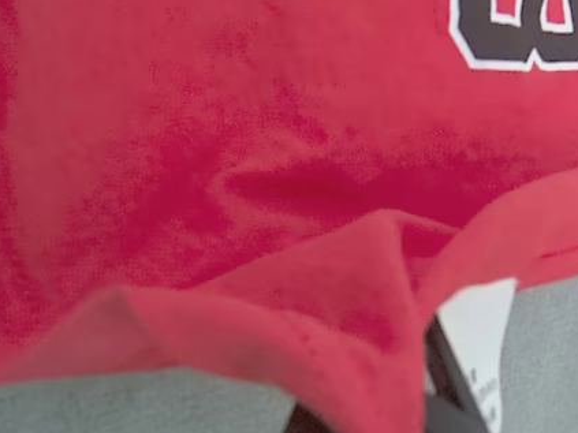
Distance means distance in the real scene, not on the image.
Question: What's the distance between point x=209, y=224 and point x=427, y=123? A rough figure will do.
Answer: around 6 cm

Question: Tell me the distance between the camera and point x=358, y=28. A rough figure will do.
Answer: around 15 cm

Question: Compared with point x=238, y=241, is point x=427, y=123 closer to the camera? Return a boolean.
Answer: false

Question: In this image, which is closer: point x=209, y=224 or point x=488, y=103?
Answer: point x=209, y=224

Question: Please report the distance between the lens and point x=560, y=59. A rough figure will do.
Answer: around 20 cm

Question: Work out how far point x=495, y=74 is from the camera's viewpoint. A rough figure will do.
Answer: around 18 cm

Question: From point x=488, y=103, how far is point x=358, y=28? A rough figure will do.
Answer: around 5 cm

